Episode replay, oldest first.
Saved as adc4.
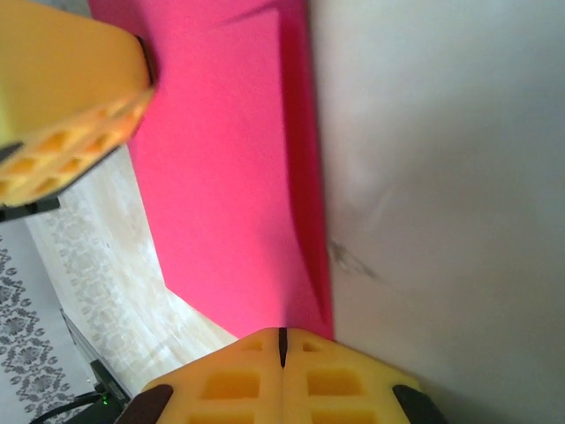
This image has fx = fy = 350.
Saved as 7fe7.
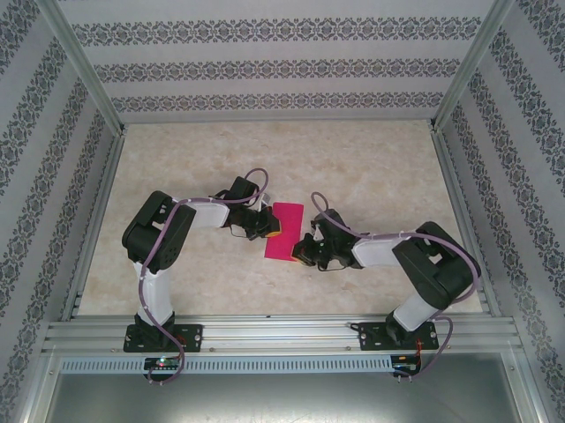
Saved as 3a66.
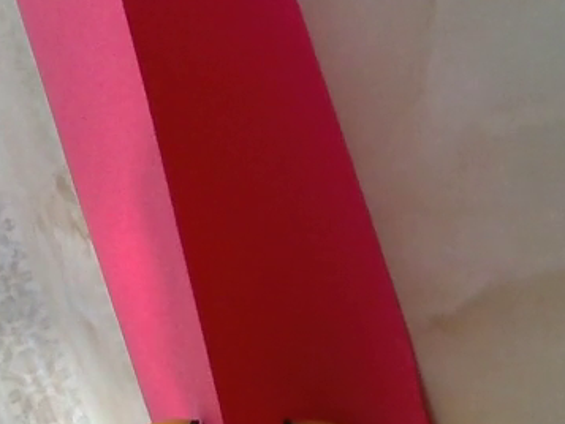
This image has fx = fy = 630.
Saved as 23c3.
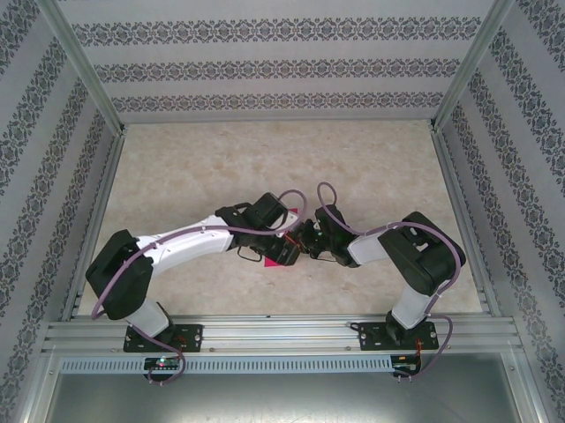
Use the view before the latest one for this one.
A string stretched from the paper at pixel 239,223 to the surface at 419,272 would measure 1 inch.
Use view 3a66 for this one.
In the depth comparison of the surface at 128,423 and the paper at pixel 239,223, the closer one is the paper at pixel 239,223.
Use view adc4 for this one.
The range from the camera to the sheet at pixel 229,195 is 4 inches.
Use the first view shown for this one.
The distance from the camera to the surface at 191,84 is 3 inches.
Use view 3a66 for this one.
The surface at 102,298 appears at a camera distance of 7 inches.
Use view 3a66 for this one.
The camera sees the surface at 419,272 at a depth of 3 inches.
